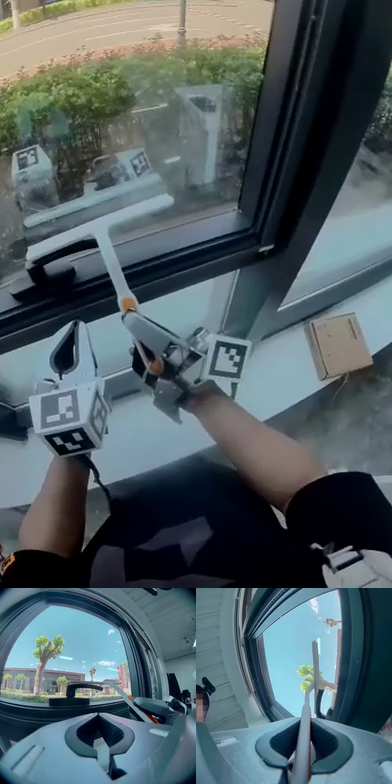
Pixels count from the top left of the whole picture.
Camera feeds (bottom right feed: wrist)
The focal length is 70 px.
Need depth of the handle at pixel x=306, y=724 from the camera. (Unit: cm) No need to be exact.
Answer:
The handle at pixel x=306, y=724 appears at a camera distance of 10 cm.
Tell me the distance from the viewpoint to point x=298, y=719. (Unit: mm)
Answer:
Measured from the camera, point x=298, y=719 is 99 mm away.
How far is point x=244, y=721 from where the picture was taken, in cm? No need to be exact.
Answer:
Along the camera's viewing axis, point x=244, y=721 is 165 cm out.
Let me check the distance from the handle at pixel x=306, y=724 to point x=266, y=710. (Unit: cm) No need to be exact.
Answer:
Measured point to point, the handle at pixel x=306, y=724 and point x=266, y=710 are 82 cm apart.
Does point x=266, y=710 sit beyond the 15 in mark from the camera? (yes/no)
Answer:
yes
